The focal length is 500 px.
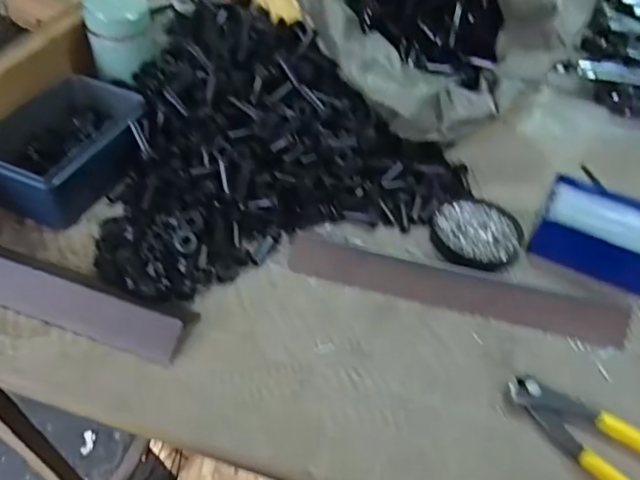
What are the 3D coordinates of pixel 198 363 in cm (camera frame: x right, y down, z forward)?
(-9.1, 9.2, 37.4)

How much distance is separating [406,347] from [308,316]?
80mm

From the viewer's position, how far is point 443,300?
0.434 metres

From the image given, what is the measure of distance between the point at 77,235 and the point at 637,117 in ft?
2.285

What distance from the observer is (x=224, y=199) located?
46.6 cm

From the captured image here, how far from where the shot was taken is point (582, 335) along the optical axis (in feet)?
1.402

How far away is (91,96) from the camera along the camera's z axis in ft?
1.692

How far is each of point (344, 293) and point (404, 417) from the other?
11.2 centimetres

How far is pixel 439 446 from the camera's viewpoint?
348 millimetres

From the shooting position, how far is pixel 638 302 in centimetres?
45.8

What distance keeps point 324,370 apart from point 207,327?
3.86 inches

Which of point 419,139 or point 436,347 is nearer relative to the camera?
point 436,347

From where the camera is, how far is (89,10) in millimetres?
512

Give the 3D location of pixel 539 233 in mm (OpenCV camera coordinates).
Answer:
(205, -6, 478)

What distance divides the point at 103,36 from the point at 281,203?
268 millimetres

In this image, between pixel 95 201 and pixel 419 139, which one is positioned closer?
pixel 95 201

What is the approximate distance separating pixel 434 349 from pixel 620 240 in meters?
0.215

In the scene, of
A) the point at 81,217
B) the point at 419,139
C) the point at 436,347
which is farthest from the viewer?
the point at 419,139

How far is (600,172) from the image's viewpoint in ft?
1.916

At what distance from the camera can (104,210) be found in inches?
18.80

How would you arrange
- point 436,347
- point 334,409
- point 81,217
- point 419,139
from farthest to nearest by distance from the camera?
point 419,139 > point 81,217 > point 436,347 > point 334,409

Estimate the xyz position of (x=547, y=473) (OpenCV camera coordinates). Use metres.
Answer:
(0.152, 0.156, 0.342)

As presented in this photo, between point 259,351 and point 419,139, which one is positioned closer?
point 259,351
